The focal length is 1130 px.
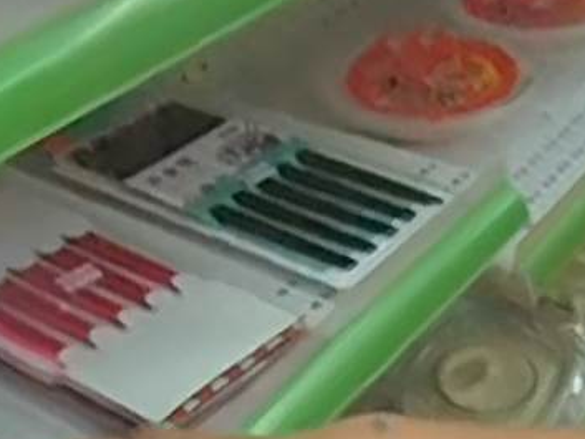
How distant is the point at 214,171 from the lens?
2.494ft

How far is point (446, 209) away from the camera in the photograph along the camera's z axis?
0.704m

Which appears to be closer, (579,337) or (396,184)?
(396,184)

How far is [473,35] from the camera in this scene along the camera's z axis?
3.556 ft

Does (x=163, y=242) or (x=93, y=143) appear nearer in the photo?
(x=163, y=242)

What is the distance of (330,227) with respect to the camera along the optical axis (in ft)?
2.282

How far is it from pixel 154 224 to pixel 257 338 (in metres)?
0.147

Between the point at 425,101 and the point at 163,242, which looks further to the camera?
the point at 425,101

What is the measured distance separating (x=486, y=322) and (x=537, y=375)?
0.069 metres

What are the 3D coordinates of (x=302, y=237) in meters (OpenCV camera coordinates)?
(0.006, 0.011, 0.692)

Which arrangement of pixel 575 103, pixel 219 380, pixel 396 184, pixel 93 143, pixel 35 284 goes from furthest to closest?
pixel 575 103 → pixel 93 143 → pixel 396 184 → pixel 35 284 → pixel 219 380

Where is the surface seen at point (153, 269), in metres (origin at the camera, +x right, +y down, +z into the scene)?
(-0.079, 0.028, 0.656)

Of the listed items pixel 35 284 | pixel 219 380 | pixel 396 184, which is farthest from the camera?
pixel 396 184

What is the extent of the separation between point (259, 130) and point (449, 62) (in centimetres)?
31.0

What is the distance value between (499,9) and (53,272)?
0.693m

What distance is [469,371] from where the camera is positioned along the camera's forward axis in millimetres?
1037

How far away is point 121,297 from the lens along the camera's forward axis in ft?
2.084

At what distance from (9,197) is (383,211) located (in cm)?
23.9

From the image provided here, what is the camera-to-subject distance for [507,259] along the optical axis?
0.804 meters

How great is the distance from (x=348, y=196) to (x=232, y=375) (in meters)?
0.183

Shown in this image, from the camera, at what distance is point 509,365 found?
1042mm

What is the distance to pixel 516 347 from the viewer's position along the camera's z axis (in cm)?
105.2

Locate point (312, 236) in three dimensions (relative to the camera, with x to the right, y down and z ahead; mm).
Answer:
(12, 10, 693)
